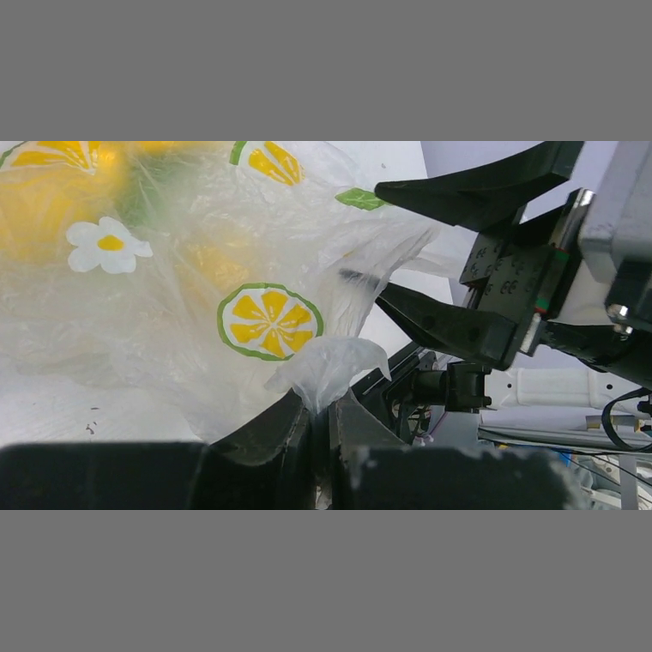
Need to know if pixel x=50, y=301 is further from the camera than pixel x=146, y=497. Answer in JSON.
{"answer": true}
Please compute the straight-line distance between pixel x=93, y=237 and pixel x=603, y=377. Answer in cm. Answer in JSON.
{"answer_cm": 56.3}
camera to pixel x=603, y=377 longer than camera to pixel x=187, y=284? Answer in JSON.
{"answer": true}
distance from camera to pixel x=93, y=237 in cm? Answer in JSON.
{"answer_cm": 25.7}
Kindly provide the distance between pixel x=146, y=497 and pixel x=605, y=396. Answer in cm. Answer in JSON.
{"answer_cm": 56.8}
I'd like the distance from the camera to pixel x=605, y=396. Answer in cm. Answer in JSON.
{"answer_cm": 45.5}
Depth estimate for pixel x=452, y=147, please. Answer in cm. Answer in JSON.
{"answer_cm": 78.4}
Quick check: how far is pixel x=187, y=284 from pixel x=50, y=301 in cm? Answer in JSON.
{"answer_cm": 10.0}
